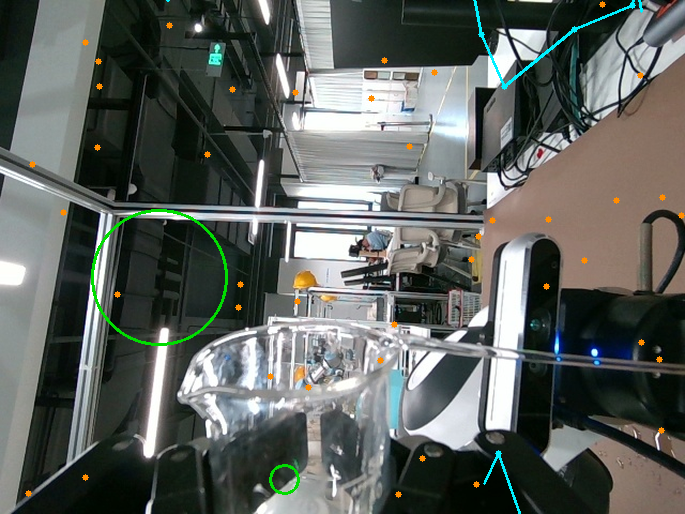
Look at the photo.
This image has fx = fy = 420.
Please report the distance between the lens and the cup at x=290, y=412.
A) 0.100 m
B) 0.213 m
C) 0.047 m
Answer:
A) 0.100 m
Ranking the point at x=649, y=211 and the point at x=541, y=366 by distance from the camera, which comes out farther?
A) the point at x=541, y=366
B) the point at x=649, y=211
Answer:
B) the point at x=649, y=211
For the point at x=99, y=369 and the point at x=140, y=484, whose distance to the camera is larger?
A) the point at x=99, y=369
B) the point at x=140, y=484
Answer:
A) the point at x=99, y=369
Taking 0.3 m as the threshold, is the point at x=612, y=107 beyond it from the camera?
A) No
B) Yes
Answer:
B) Yes
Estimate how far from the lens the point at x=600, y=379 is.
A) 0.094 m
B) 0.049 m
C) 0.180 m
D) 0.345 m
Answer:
C) 0.180 m
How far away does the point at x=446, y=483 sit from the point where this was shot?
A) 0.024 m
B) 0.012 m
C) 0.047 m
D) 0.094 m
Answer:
D) 0.094 m
